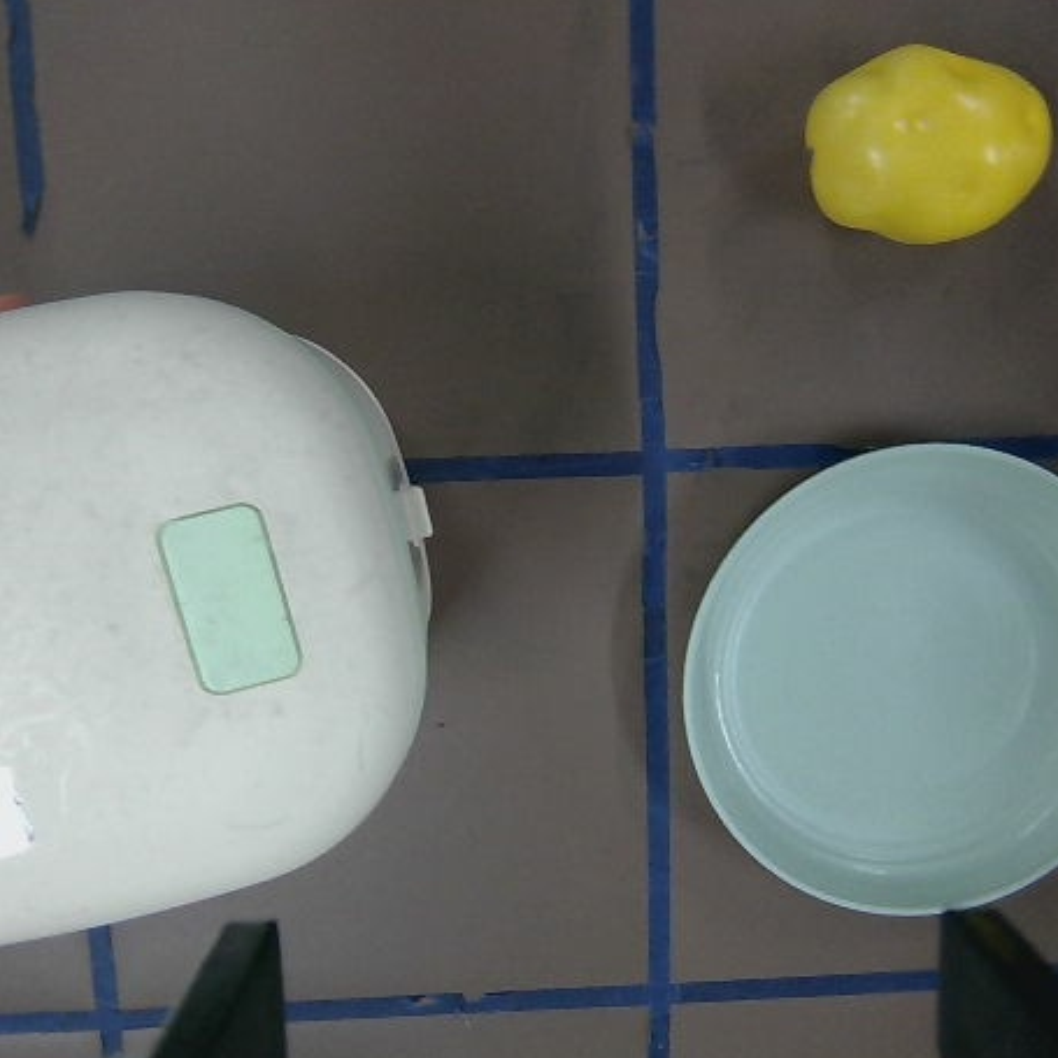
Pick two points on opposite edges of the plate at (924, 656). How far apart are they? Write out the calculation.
Actual span: about 20.3 cm
Edges: (921, 445), (921, 912)
Span in the image = 912 - 445 = 467 px
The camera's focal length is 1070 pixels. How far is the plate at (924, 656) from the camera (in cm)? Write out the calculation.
Distance = focal length * actual span / span in the image = 1070 * 20.3 / 467 = 46.5 cm
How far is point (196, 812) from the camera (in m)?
0.27
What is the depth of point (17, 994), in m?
0.47
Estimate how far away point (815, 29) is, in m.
0.43
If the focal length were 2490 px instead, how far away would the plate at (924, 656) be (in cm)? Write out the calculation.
Distance = focal length * actual span / span in the image = 2490 * 20.3 / 467 = 108.2 cm
